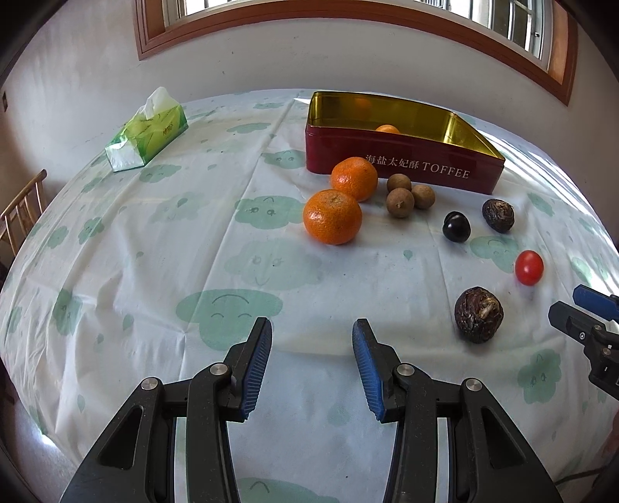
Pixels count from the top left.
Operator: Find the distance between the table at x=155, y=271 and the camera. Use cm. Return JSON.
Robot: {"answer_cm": 15.9}
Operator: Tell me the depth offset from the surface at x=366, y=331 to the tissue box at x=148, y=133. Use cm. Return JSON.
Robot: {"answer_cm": 15.3}
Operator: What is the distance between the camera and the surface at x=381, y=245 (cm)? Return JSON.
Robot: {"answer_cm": 17.3}
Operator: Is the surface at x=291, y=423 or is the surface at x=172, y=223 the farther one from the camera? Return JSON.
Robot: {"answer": "surface at x=172, y=223"}
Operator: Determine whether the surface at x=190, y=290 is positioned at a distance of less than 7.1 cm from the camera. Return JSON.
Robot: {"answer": false}
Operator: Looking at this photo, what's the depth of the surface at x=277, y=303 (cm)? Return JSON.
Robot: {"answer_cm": 14.5}
